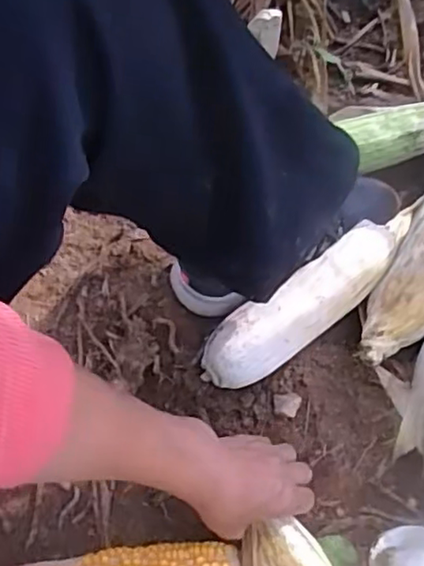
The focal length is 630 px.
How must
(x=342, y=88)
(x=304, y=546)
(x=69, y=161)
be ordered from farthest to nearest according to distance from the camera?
1. (x=342, y=88)
2. (x=304, y=546)
3. (x=69, y=161)

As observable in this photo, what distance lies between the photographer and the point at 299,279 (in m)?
0.574

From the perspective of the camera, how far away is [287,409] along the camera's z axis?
57.7cm

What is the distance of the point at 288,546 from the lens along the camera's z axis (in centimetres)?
50.9

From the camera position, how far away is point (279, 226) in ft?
1.437

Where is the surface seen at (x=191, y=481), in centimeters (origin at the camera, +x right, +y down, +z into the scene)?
(-1.4, 13.4, 42.2)

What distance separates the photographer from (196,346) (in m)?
0.604

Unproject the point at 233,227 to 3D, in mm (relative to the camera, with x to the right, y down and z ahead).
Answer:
(14, -37, 416)

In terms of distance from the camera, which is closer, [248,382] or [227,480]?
[227,480]

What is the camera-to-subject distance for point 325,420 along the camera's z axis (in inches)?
23.34

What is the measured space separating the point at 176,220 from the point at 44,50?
19.5 cm

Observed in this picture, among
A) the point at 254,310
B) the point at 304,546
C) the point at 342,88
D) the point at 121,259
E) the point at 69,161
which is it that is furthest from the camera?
the point at 342,88

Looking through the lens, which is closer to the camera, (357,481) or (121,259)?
(357,481)

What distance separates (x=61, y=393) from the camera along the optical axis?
321 millimetres

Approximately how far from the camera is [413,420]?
58.5 cm

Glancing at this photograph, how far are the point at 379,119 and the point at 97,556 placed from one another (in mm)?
502

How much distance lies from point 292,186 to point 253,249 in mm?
53

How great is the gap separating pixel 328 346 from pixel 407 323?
0.264 ft

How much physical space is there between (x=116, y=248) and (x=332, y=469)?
307mm

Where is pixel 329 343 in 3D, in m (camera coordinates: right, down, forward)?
(0.116, 0.060, 0.610)

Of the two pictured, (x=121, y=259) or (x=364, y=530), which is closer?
(x=364, y=530)

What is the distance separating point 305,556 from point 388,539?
0.094 meters

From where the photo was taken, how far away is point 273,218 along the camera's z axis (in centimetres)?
42.4
